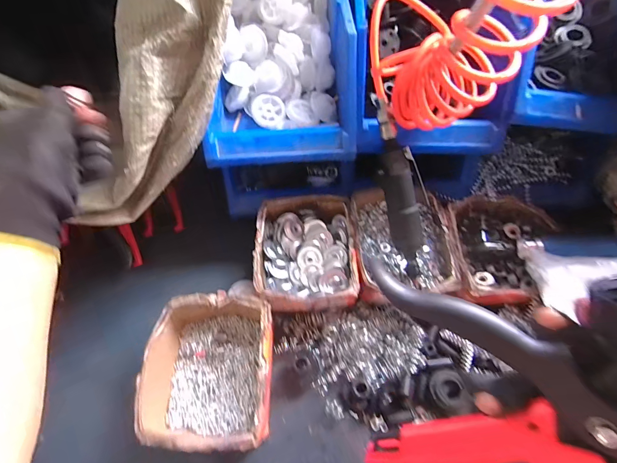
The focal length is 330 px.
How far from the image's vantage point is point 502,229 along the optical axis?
19.10 inches

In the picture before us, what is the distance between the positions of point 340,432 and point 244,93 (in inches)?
19.10

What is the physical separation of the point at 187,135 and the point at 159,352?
26.6 centimetres

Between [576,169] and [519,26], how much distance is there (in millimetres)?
343

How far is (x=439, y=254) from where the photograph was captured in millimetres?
490

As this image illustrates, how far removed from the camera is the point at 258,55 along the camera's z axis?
495 millimetres

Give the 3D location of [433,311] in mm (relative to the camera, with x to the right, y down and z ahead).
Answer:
(75, 48, 196)

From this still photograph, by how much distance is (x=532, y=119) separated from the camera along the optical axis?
1.322 feet

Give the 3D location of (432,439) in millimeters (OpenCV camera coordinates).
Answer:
(82, 137, 216)

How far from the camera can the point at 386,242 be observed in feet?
1.664

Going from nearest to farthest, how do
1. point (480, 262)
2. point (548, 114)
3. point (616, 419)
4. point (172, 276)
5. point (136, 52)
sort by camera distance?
point (616, 419), point (136, 52), point (548, 114), point (480, 262), point (172, 276)

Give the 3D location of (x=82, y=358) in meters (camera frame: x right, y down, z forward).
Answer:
(-0.322, 0.180, 0.464)

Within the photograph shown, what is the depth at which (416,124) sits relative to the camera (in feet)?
1.247

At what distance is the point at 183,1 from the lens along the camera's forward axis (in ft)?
0.969

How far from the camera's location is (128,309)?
1.743 ft

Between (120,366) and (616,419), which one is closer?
(616,419)

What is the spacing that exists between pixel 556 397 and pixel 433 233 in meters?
0.340

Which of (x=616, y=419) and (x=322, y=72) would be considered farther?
(x=322, y=72)

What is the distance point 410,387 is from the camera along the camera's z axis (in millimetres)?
418

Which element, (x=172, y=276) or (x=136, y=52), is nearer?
(x=136, y=52)

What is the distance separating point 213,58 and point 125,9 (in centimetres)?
9.1

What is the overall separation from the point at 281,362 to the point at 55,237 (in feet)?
0.987

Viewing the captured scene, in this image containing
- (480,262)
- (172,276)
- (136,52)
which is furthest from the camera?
(172,276)
